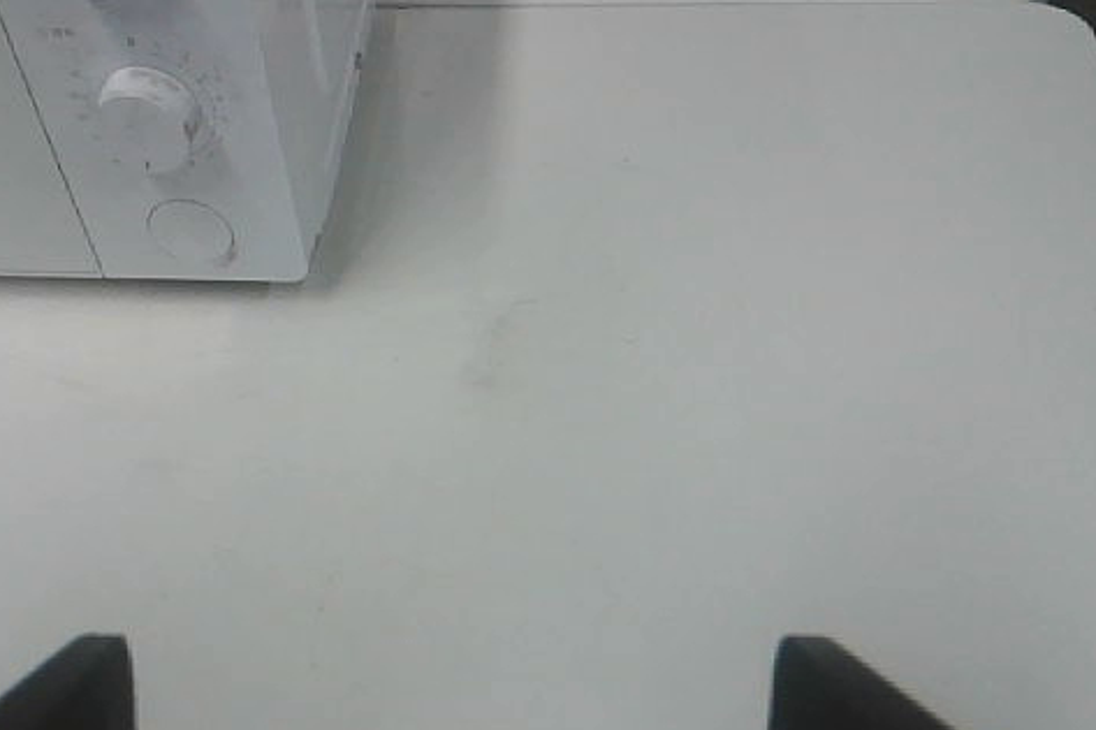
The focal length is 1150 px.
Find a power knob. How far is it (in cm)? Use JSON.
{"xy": [147, 110], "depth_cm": 42.2}
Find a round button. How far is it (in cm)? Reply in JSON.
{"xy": [188, 228], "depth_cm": 49.0}
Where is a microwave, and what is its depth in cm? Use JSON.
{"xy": [24, 89], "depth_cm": 44.0}
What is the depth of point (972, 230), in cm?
53.7
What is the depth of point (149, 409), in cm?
48.9
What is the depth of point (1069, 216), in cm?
54.1
